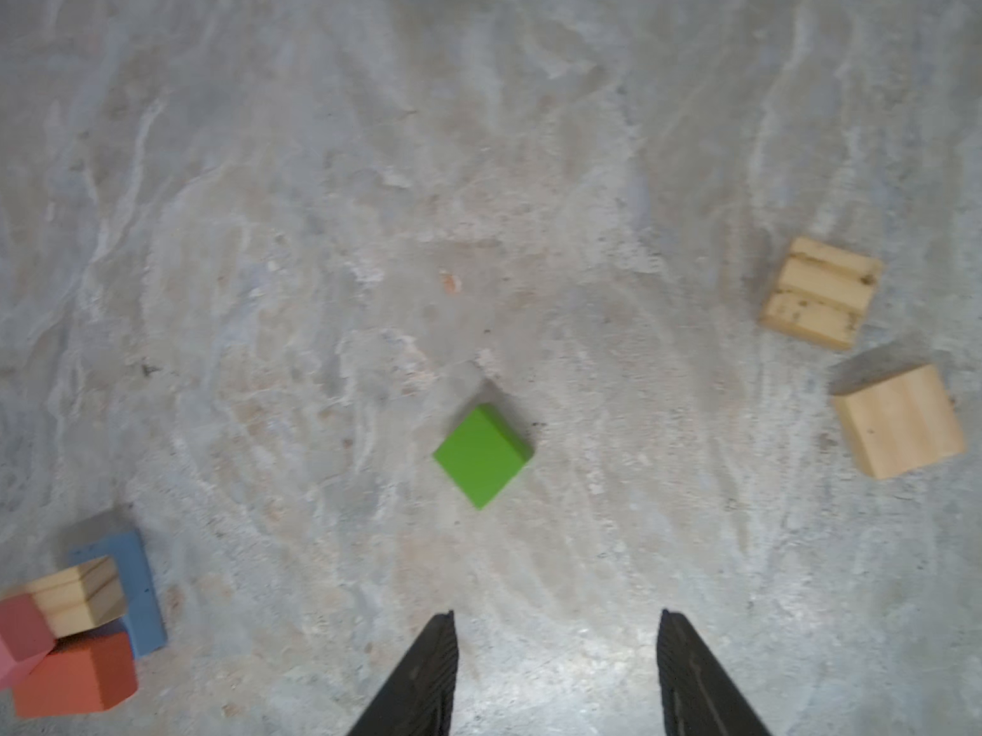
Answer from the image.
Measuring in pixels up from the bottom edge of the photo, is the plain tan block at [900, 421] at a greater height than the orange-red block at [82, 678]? Yes
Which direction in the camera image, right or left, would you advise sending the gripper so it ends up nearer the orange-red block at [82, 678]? Left
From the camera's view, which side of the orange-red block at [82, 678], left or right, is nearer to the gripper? Right
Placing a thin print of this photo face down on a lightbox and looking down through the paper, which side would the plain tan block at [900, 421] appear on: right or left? Left
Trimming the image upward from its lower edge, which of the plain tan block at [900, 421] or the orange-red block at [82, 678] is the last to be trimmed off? The plain tan block
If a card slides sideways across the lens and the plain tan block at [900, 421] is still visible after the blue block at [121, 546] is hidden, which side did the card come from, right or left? Left
